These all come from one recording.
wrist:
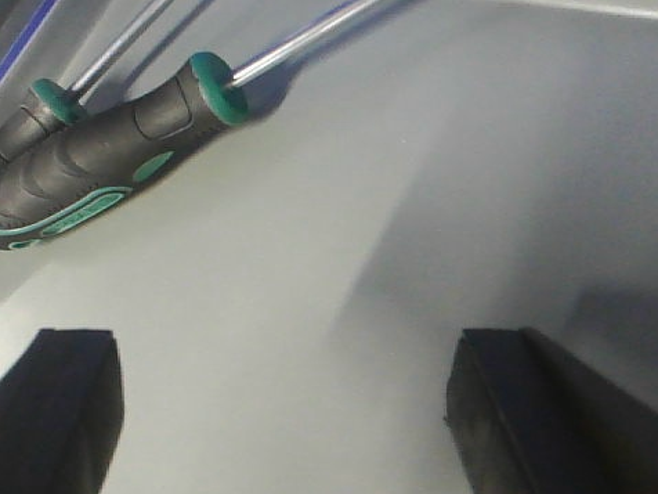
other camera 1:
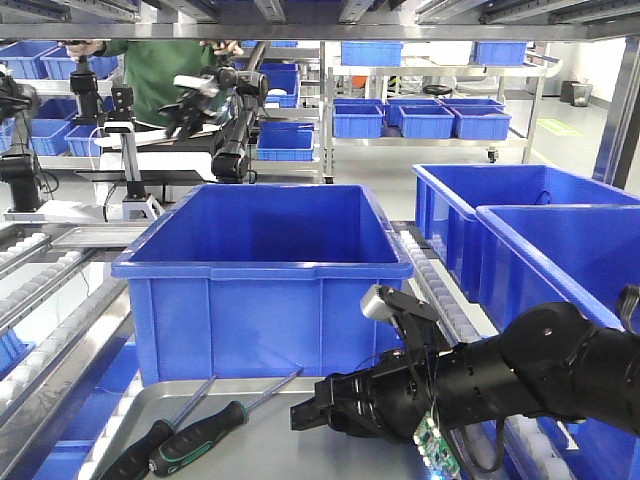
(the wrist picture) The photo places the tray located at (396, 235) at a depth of 18.8 cm.
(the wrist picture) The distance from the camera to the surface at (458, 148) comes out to 18.9 cm.
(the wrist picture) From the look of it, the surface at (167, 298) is 21.5 cm from the camera.
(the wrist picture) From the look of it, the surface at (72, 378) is 9.5 cm from the camera.
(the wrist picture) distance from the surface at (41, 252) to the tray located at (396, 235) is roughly 14.1 cm
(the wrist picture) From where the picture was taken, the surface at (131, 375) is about 21.0 cm away.
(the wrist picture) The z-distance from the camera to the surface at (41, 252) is 25.0 cm.
